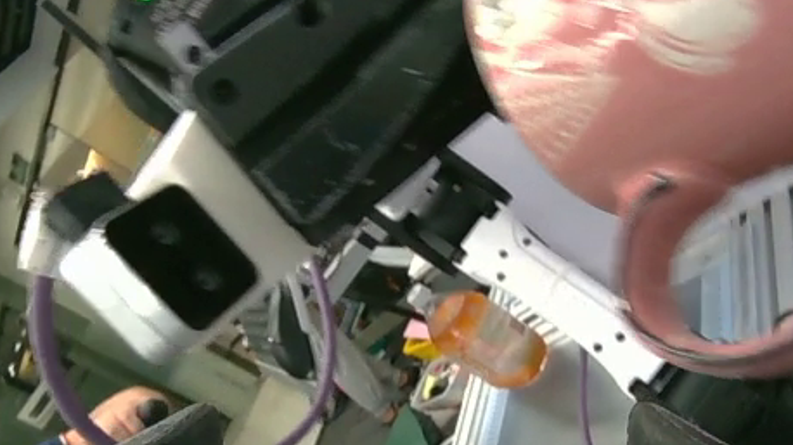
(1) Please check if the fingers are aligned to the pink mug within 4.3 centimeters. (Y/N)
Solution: N
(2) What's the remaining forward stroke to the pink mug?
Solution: 3 centimeters
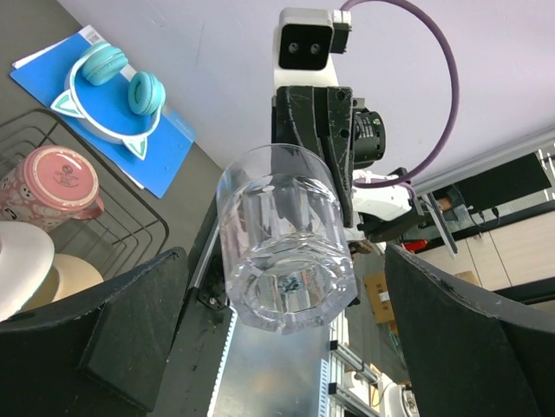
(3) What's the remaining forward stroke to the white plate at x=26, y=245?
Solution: 10 centimeters
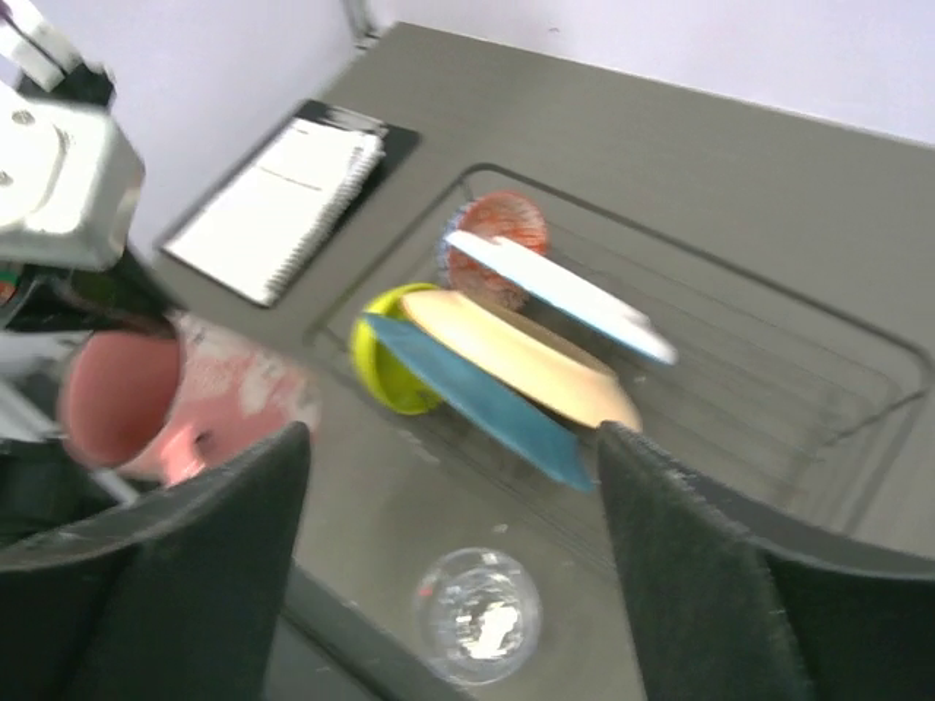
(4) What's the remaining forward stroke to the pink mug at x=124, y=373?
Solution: 12 centimeters
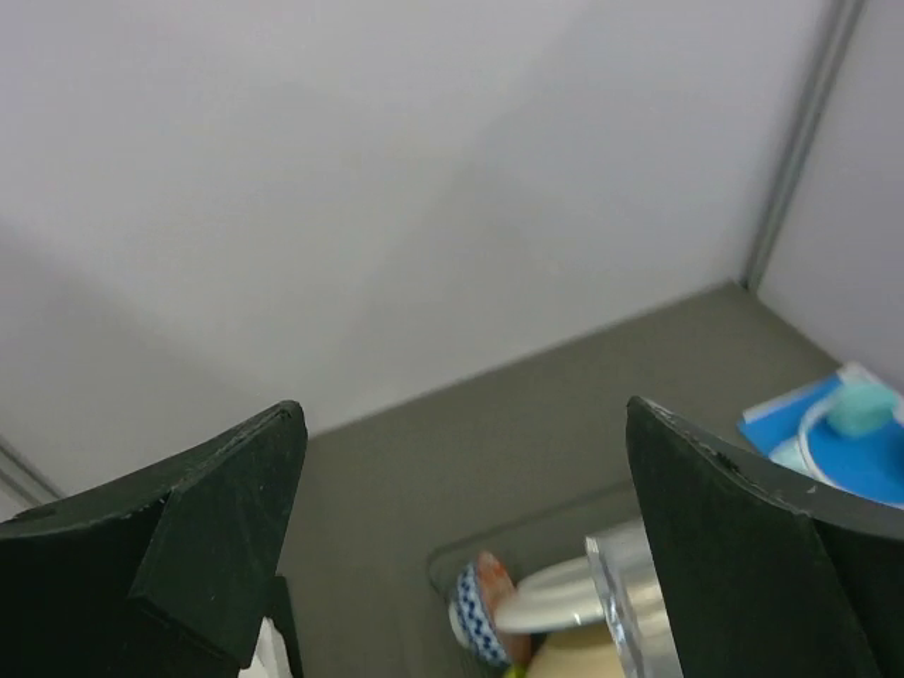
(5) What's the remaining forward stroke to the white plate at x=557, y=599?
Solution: 6 centimeters
